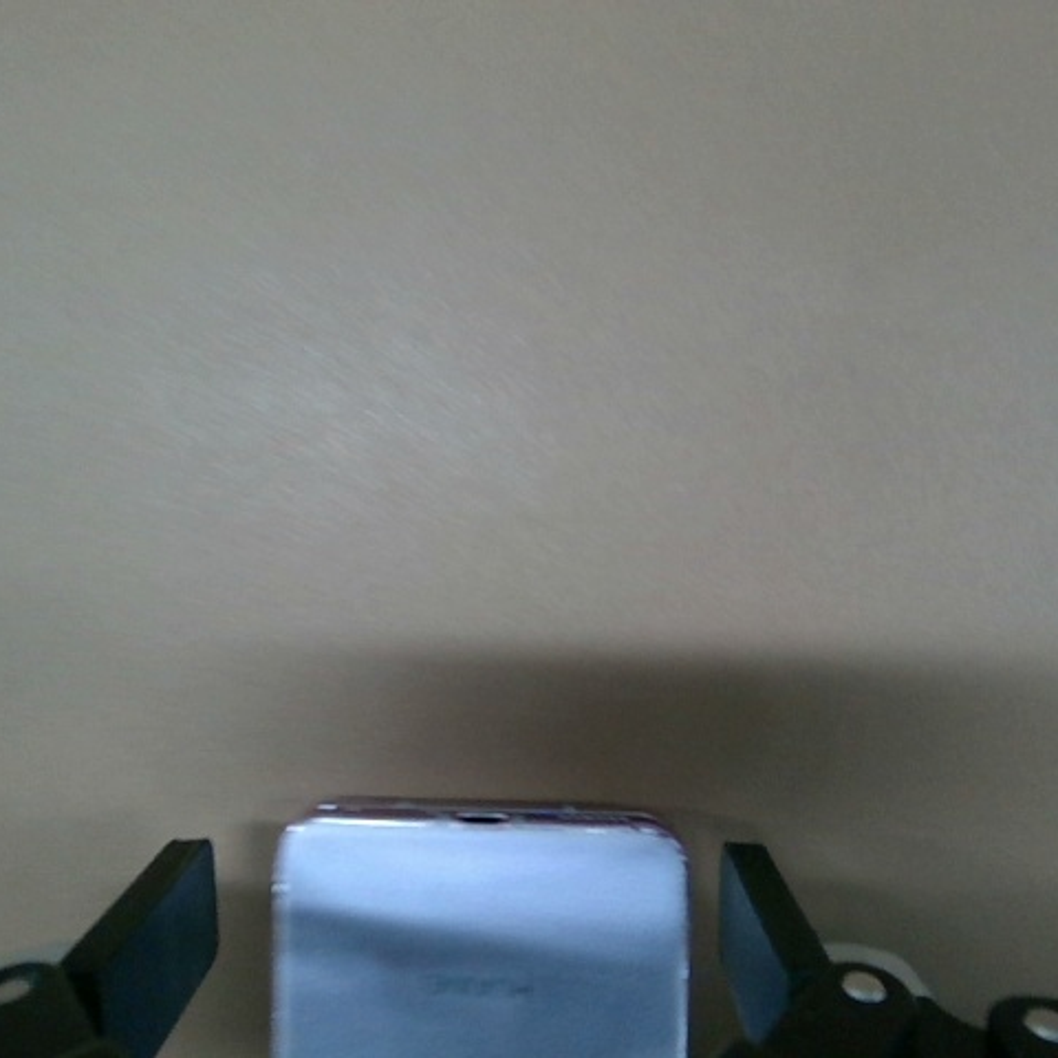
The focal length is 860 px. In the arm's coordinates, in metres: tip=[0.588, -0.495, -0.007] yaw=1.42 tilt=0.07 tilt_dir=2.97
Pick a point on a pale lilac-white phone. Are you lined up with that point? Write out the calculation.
Pale lilac-white phone: pixel (450, 931)
Where the gripper would land: (469, 861)
Offset right in the picture: about -0.002 m
Offset up in the picture: about -0.003 m
Picture right, in the arm's axes = (cos(yaw), sin(yaw)) = (cos(1.42), sin(1.42)) = (0.150, 0.989)
Picture up, in the arm's axes = (-sin(yaw), cos(yaw)) = (-0.989, 0.150)
Move = offset right * picture right + offset up * picture up = -0.002 * (0.150, 0.989) + (-0.003) * (-0.989, 0.150) = (0.003, -0.002) m
Target = tip + move = (0.588, -0.495) + (0.003, -0.002) = (0.591, -0.497) m
Length of the move = sqrt(0.003^2 + (-0.002)^2) = 0.004 m
Lined up (within 0.02 m)? 0.004 < 0.02, so yes
